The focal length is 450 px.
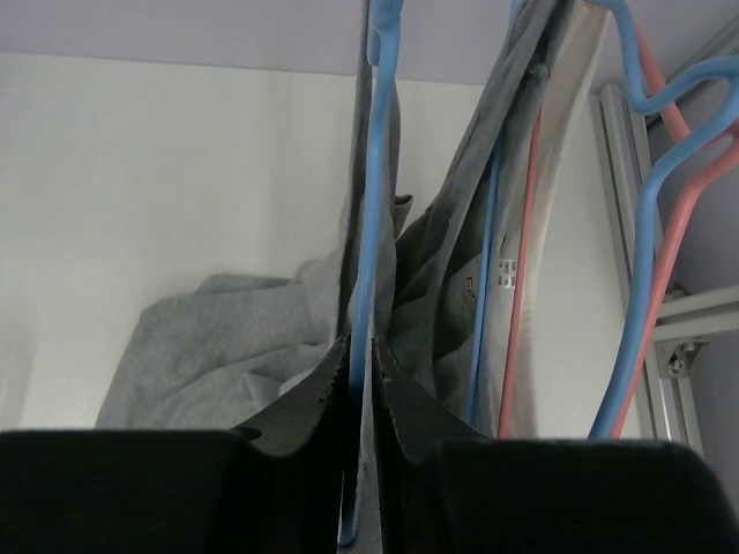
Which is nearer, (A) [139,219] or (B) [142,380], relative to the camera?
(B) [142,380]

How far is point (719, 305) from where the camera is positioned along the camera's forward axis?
0.41 metres

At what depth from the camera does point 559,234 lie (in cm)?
55.7

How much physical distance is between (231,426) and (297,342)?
0.357ft

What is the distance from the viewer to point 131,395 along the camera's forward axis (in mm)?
461

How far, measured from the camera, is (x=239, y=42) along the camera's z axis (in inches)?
20.83

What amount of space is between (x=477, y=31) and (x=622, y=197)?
10.40 inches

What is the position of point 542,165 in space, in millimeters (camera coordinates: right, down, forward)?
(88, -59, 229)

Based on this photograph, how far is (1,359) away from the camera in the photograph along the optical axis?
18.58 inches

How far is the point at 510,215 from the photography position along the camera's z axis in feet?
0.72

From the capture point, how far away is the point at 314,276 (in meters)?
0.48

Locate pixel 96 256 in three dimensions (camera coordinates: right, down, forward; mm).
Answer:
(-307, -27, 504)

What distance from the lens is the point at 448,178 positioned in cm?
29.5

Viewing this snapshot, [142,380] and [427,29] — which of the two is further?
[427,29]

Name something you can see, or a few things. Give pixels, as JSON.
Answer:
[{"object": "blue hanger", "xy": [372, 208]}, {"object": "red hanger", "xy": [522, 266]}]

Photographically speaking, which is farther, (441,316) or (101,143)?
(101,143)

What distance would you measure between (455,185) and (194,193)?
14.58 inches

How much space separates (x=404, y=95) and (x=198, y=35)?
25.6cm
